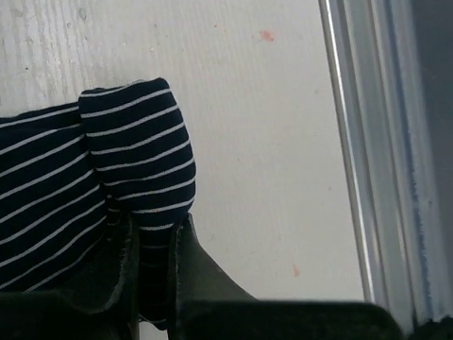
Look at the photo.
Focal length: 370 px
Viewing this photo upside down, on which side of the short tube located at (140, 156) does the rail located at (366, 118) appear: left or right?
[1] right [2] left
[2] left
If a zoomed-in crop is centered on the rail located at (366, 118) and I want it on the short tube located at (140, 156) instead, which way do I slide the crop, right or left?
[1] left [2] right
[1] left
